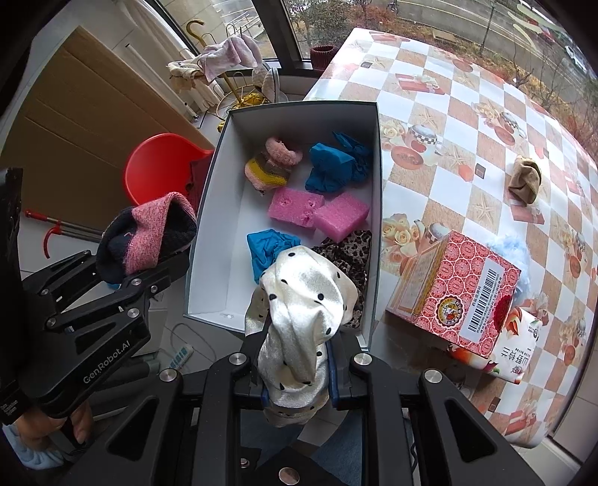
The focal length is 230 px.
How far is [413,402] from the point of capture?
0.206ft

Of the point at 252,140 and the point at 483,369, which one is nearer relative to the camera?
the point at 483,369

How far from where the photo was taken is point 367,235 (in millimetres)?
268

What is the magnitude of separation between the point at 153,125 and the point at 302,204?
74.4 centimetres

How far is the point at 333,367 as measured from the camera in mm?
80

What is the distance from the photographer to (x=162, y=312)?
3.178 feet

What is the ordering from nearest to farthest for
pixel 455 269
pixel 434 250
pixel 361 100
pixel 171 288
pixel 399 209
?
1. pixel 455 269
2. pixel 434 250
3. pixel 399 209
4. pixel 361 100
5. pixel 171 288

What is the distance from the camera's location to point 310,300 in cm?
8.7

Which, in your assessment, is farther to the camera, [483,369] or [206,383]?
[483,369]

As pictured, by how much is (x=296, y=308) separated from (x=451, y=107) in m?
0.461

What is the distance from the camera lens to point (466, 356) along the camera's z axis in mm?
193

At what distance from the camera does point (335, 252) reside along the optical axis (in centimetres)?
27.2

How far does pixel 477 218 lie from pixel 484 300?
0.209 m

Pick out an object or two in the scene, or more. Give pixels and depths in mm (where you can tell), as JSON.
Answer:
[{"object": "hat", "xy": [149, 235], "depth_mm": 112}, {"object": "cream polka-dot cloth", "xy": [302, 303], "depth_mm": 84}, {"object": "leopard-print cloth", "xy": [347, 250], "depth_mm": 271}, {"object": "box", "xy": [212, 224], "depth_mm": 278}, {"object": "tan sock", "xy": [525, 179]}, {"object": "red patterned carton", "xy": [455, 292], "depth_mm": 136}]

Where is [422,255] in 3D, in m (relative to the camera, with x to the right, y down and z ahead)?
(0.120, 0.000, 0.206)

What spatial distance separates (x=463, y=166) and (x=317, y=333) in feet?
1.200

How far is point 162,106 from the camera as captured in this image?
58.5 cm

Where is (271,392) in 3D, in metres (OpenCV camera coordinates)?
(-0.012, 0.055, 0.081)
